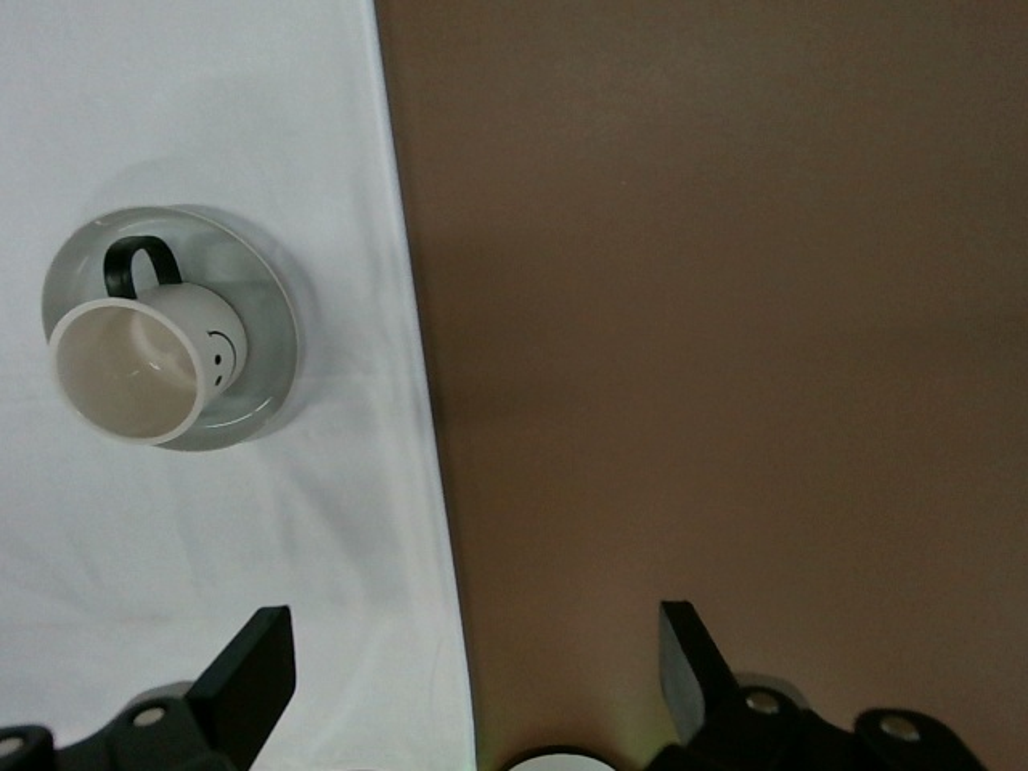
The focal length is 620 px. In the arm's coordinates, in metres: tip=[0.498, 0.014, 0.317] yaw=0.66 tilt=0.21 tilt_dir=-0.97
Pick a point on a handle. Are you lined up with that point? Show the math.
Handle: at (119, 281)
Going straight down, the gripper lands at: (504, 330)
Error right in the picture: about -0.234 m
Error up in the picture: about 0.050 m
Picture right, in the arm's axes = (cos(yaw), sin(yaw)) = (cos(0.66), sin(0.66)) = (0.790, 0.613)
Picture up, in the arm's axes = (-sin(yaw), cos(yaw)) = (-0.613, 0.790)
Move = error right * picture right + error up * picture up = -0.234 * (0.790, 0.613) + 0.050 * (-0.613, 0.790) = (-0.216, -0.104) m
Target = tip + move = (0.498, 0.014) + (-0.216, -0.104) = (0.282, -0.090) m
Distance to move = sqrt((-0.216)^2 + (-0.104)^2) = 0.240 m
Lined up (within 0.02 m)? 0.240 >= 0.02, so no
